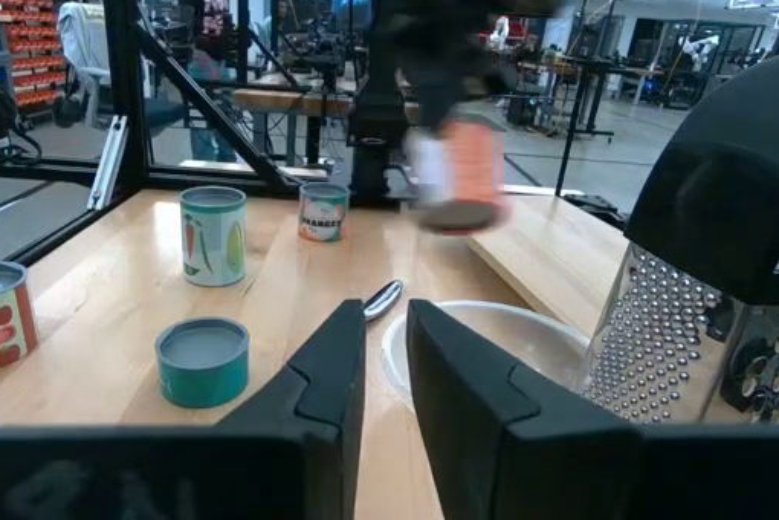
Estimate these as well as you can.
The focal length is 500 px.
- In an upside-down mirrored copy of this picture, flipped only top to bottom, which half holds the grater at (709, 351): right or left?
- right
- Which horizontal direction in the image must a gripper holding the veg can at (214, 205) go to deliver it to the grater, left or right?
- right
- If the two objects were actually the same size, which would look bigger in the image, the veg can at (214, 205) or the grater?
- the grater
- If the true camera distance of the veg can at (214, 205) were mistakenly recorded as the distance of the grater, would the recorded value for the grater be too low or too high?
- too high
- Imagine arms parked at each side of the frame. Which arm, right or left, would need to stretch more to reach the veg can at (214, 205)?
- right
